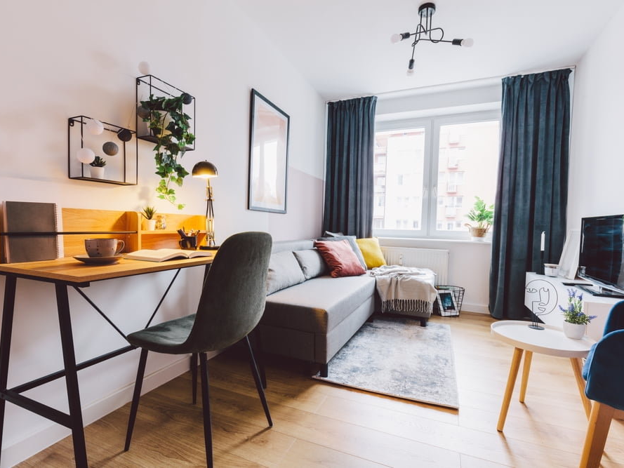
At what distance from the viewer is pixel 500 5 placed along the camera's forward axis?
2.33m

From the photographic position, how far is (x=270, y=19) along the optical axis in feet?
8.42

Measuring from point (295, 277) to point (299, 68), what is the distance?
2.28 metres

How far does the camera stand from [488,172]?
3.78 m

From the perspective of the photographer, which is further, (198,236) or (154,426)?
(198,236)

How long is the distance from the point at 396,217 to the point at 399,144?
3.21 ft

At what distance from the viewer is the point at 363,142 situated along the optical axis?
4010 mm

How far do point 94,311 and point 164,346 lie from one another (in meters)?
0.59

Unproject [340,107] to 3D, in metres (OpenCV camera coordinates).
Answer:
(0.37, -1.67, 4.13)

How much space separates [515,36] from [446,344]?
104 inches

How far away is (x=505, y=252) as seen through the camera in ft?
11.0

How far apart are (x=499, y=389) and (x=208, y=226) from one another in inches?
79.7

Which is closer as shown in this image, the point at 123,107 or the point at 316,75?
the point at 123,107

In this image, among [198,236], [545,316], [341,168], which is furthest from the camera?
[341,168]

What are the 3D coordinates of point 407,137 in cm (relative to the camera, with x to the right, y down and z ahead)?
(126, -127, 418)

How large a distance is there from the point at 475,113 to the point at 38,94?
4.14 m

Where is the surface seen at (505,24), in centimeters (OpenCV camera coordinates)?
(155, -168, 255)

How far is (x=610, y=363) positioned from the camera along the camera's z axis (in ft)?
3.43

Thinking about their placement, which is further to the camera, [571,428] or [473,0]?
[473,0]

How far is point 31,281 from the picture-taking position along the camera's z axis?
1.26 metres

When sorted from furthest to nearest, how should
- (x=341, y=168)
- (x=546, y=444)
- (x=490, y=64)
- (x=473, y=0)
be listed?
(x=341, y=168) → (x=490, y=64) → (x=473, y=0) → (x=546, y=444)

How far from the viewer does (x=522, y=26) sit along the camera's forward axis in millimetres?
2568

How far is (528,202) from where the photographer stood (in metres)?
3.30
